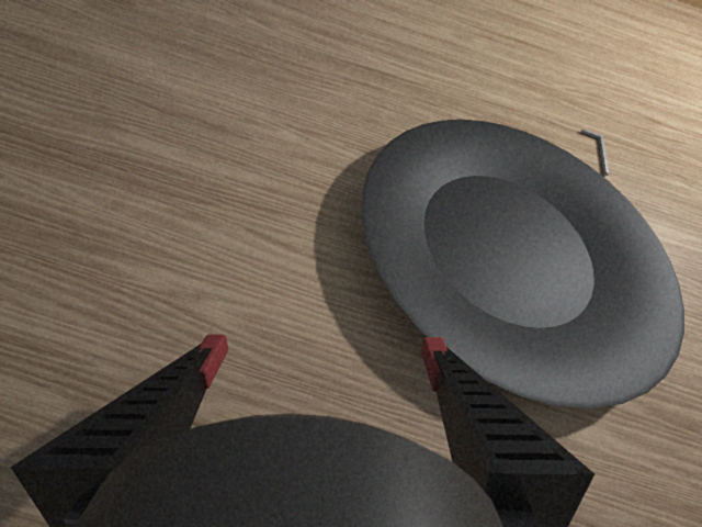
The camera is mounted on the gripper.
Any idea how far the plate at pixel <523, 262> is from the hex key at pixel <600, 149>? ~186 mm
what depth is the plate at pixel <523, 262> at ~223 mm
Need depth of the hex key at pixel <600, 149> from the camera. ~314 mm
What is the depth value of point <69, 225>? ~182 mm
Camera-to-point <539, 415> range? ~176 mm
